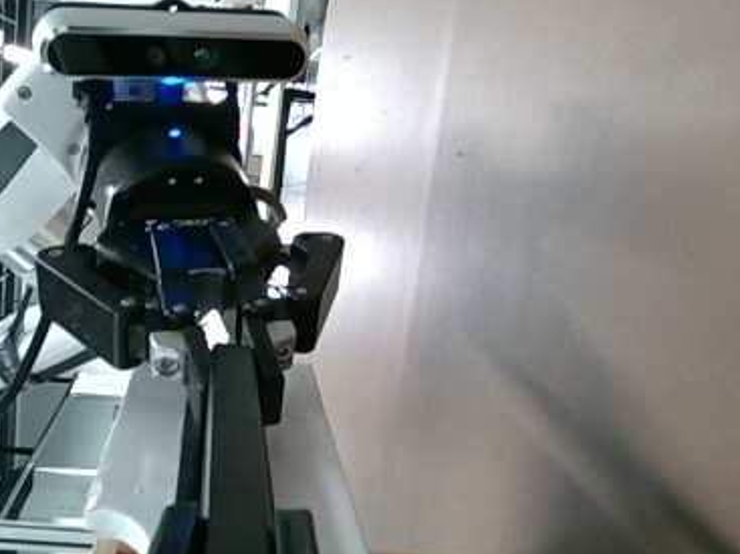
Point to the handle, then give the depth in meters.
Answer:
(232, 428), 0.185 meters

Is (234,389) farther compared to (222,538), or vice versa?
(234,389)

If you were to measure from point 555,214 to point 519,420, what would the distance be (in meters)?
0.102

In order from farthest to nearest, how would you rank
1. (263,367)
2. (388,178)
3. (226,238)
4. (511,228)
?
(388,178) > (511,228) > (226,238) > (263,367)

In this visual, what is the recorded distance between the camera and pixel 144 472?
0.252 m

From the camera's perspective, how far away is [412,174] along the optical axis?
0.631 meters

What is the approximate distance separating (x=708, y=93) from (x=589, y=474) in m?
0.149

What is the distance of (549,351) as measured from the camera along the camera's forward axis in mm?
361

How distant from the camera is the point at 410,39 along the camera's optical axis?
2.193 ft

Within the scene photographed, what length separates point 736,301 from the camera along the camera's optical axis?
0.239 m

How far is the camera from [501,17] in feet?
1.489

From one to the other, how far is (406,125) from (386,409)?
0.238 meters

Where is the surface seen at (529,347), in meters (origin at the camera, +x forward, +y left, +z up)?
(0.382, -0.075, -0.034)

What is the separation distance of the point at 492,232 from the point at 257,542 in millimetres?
318

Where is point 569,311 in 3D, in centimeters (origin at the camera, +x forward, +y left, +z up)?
(34.4, -8.5, -1.5)

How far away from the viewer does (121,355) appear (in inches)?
11.53

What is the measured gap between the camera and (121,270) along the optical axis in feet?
0.988

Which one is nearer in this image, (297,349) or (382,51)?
(297,349)
